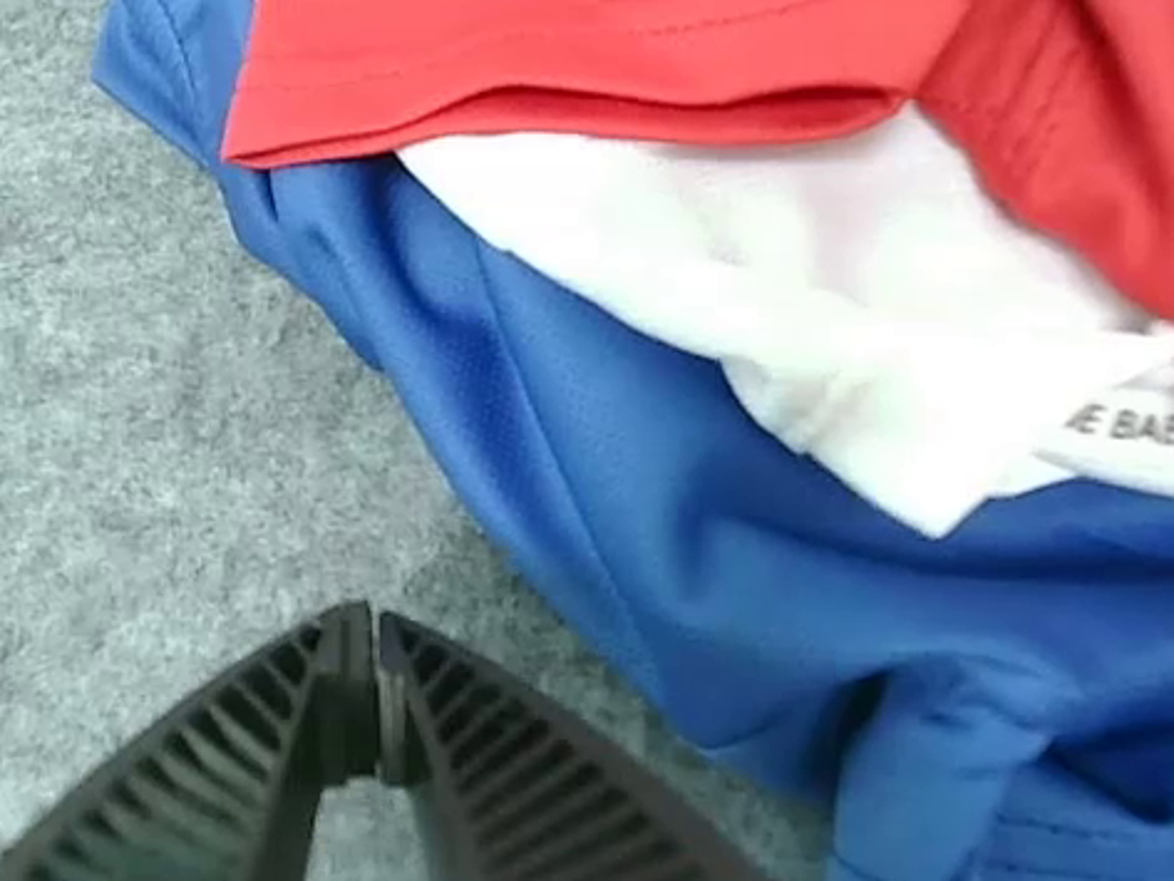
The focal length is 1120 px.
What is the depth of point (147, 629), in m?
0.178
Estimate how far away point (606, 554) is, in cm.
14.6
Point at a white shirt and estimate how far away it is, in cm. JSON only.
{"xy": [812, 321], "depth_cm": 13.0}
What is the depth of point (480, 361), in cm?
16.0
